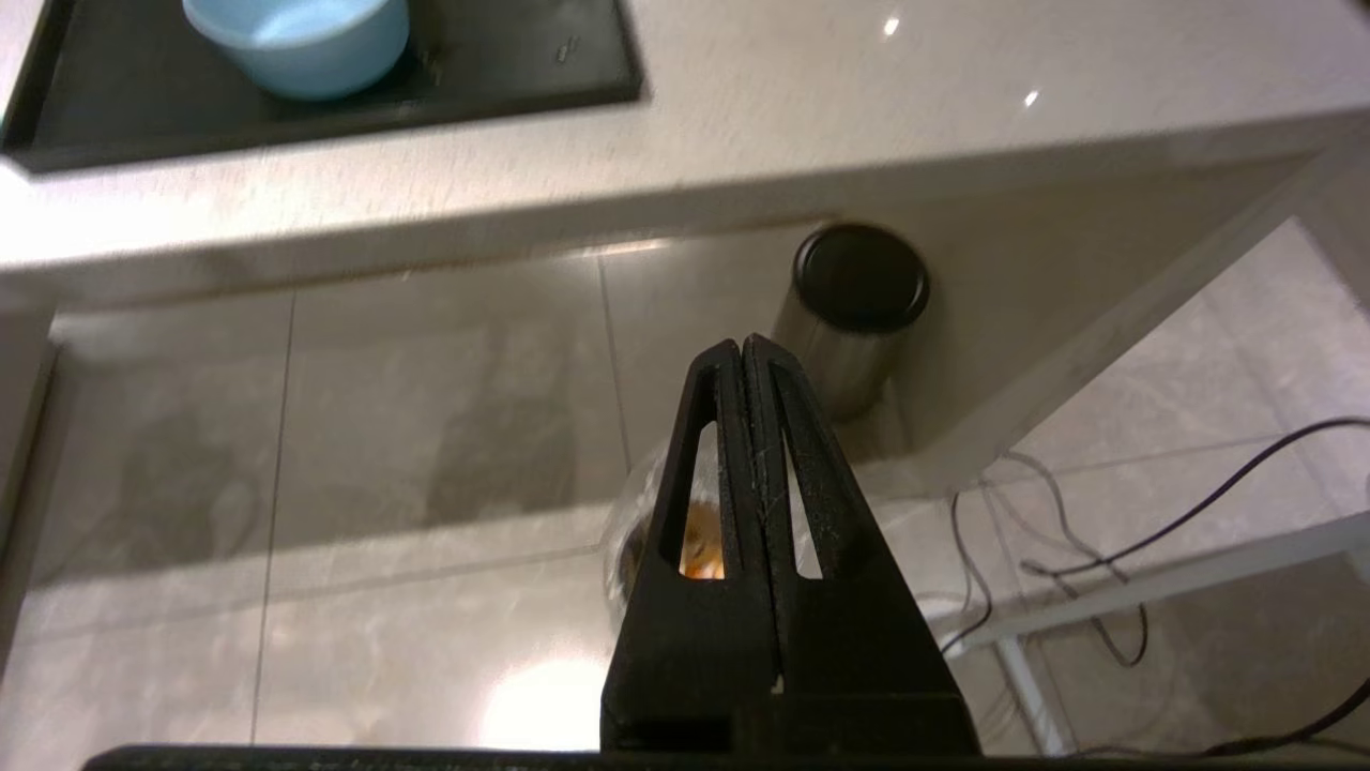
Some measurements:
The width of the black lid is 20.1cm.
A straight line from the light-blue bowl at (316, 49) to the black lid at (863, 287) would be 78.5cm long.
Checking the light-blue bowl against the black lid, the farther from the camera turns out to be the black lid.
